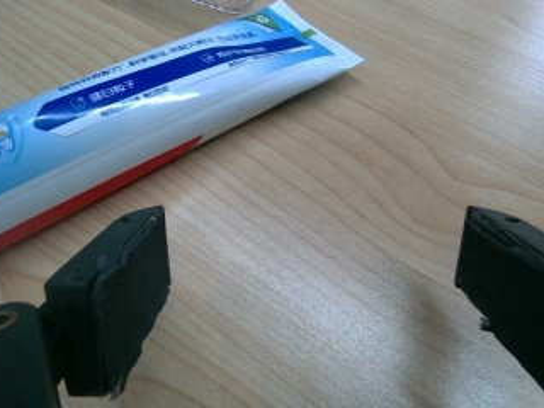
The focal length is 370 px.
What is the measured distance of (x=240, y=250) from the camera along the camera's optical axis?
0.12 meters

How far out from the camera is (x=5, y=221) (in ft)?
0.37

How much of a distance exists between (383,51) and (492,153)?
70 millimetres

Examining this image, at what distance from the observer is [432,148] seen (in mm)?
143

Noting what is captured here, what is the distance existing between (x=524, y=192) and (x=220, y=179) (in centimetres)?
11.1

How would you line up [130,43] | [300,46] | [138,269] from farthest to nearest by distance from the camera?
[130,43] → [300,46] → [138,269]

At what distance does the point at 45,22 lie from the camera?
19.8 cm

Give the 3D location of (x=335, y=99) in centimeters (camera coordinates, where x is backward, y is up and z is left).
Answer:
(-15.9, 4.5, -2.8)

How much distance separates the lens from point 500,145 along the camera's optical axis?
0.14m

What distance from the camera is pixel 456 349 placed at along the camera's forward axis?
10.5 centimetres

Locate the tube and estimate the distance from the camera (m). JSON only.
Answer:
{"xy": [106, 119], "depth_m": 0.119}

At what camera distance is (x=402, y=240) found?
0.12 meters

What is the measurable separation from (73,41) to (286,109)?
119 millimetres

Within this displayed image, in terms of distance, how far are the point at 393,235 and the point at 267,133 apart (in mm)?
64

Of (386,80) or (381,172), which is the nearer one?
(381,172)

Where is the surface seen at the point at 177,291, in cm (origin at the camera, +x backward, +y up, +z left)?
(-11.8, -2.8, 3.0)

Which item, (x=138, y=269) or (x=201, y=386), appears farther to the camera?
(x=201, y=386)

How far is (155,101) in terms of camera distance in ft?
0.41
